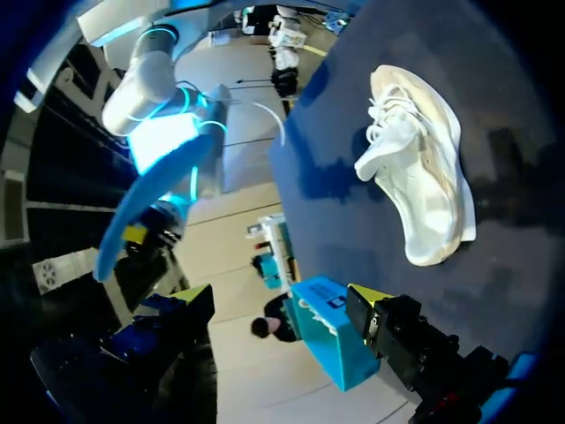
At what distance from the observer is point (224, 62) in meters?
1.79

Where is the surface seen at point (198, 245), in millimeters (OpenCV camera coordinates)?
(-1038, 360, 2170)

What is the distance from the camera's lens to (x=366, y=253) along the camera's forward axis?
42.6 centimetres

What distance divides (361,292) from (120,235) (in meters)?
0.26

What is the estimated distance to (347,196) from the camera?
1.502 feet

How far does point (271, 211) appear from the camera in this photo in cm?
233.3

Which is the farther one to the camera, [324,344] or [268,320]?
[268,320]

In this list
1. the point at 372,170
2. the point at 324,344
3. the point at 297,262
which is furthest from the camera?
the point at 297,262

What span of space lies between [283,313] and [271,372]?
3.165ft

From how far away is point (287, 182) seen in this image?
86.1 centimetres

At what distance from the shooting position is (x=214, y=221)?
2.17m

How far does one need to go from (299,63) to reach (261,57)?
0.72 m

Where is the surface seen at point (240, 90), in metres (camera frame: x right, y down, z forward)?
(-0.513, -1.603, 1.951)

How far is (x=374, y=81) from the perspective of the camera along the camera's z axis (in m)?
0.20

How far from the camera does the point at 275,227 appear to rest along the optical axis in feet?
7.16

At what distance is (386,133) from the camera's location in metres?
0.14

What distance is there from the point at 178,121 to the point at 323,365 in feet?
6.07

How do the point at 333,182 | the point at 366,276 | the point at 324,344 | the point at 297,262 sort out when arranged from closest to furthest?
the point at 366,276 < the point at 333,182 < the point at 324,344 < the point at 297,262

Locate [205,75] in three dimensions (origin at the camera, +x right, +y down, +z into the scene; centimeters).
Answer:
(-98.1, -183.0, 176.7)

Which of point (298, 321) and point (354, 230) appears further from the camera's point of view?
point (298, 321)

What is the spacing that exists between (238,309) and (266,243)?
1.32 metres

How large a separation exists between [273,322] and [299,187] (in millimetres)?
1349

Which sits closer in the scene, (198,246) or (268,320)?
(268,320)
